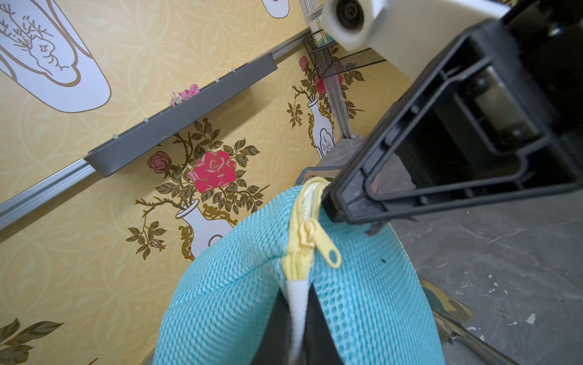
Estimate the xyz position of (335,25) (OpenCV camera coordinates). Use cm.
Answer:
(2.8, -9.2, 13.2)

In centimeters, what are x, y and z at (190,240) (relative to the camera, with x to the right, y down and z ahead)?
(-27.7, 16.0, 55.0)

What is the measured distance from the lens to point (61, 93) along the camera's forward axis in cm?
36.7

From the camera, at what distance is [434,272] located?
370mm

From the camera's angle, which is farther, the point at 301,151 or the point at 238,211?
the point at 301,151

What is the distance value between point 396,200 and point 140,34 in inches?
22.95

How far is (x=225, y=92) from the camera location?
40.5cm

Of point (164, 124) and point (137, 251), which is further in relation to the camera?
point (137, 251)

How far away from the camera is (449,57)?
0.074 m

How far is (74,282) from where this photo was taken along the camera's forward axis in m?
0.411

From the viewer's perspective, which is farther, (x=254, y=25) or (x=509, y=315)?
(x=254, y=25)

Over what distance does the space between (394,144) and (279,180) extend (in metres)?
0.656

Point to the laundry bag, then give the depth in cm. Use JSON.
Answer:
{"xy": [239, 300], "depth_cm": 10.1}

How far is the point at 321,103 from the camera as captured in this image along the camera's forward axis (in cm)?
82.6

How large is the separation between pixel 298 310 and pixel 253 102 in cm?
62.4

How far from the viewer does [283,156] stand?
72.6cm

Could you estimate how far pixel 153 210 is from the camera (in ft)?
1.597

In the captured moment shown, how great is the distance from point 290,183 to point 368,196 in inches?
26.90
